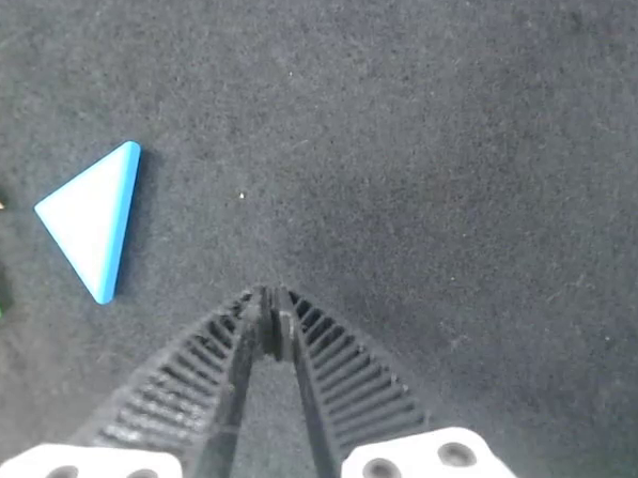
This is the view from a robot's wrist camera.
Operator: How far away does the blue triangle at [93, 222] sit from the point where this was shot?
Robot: 13.9 cm
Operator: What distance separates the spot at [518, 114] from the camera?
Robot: 14.0 cm
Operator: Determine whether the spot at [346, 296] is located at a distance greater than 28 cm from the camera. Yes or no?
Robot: no
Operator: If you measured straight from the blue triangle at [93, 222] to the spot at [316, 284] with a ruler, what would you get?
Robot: 6.7 cm
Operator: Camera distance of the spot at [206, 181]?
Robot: 14.5 cm
